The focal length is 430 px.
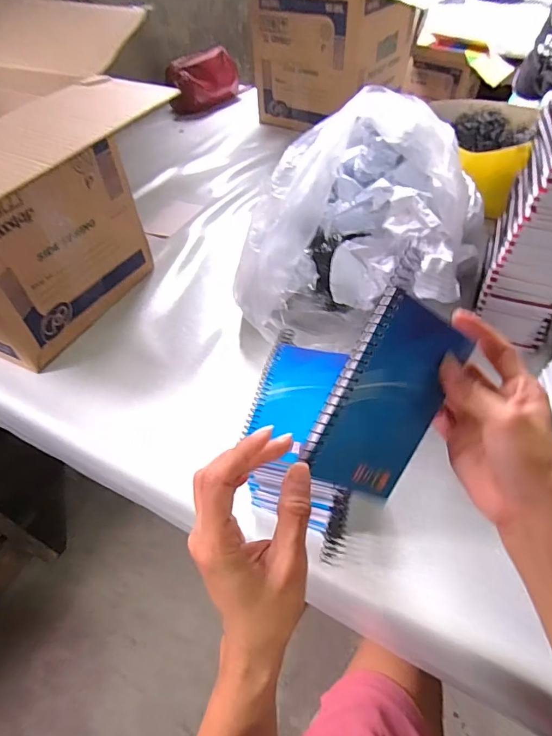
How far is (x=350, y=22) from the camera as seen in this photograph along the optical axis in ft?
2.87

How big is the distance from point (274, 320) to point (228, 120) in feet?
2.79

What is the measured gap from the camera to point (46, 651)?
39.95 inches

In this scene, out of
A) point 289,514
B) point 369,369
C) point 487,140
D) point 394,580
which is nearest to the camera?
point 289,514

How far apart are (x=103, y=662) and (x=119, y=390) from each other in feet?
2.61

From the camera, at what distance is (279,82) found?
3.389 ft

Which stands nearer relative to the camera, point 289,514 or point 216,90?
point 289,514

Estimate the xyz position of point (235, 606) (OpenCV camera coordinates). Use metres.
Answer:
(-0.022, 0.131, 0.233)

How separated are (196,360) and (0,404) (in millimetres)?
281

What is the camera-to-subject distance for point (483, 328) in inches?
11.74

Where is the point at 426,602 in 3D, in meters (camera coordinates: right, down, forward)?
(0.139, 0.216, 0.393)

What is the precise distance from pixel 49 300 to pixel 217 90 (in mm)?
944

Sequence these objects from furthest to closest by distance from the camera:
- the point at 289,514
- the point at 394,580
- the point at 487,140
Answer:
the point at 487,140, the point at 394,580, the point at 289,514

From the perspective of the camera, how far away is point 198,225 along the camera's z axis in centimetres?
83.9

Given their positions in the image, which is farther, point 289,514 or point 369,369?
point 369,369

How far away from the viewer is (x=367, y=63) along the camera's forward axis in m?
0.96

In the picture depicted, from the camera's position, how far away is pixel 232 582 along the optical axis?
9.01 inches

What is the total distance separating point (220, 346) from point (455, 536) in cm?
39.9

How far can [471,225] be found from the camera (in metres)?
0.65

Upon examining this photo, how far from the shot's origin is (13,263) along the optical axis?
0.52m

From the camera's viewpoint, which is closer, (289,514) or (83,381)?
(289,514)

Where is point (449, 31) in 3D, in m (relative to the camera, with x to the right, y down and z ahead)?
(0.763, -1.479, 1.917)

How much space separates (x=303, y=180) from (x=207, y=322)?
24.6cm
